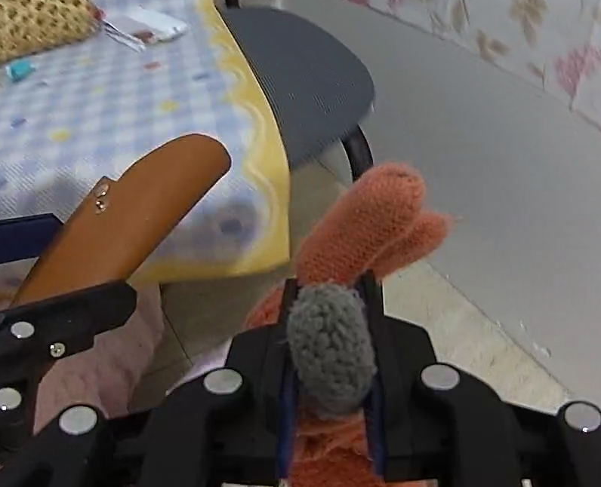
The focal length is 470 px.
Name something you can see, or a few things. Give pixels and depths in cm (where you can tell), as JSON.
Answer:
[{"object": "woven straw cone", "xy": [38, 21], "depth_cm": 43.4}, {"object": "small packet", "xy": [146, 25], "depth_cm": 47.6}, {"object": "orange knit glove", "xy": [369, 221]}, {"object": "grey chair", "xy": [316, 64], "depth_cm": 38.1}]

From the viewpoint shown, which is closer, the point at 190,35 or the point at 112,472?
the point at 112,472

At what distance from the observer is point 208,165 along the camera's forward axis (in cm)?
17.8

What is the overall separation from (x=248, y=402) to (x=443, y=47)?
60.5 centimetres

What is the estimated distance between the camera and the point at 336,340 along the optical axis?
0.09 metres

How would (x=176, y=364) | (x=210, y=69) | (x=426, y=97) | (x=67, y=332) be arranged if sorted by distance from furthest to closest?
1. (x=176, y=364)
2. (x=426, y=97)
3. (x=210, y=69)
4. (x=67, y=332)

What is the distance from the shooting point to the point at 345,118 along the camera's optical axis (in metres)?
0.34

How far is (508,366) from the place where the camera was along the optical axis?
26.60 inches

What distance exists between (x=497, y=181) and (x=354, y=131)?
332 millimetres

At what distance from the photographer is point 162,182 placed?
0.554 feet

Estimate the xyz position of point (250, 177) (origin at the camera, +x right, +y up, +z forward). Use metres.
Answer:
(-0.034, 0.044, 0.311)

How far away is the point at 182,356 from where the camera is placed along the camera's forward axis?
718 millimetres

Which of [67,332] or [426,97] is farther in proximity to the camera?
[426,97]

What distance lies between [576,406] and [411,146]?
27.51 inches

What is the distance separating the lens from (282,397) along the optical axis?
3.33 inches

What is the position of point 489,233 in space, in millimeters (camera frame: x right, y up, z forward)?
(280, 10, 653)

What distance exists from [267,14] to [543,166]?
15.15 inches

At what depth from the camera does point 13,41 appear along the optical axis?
1.411 feet
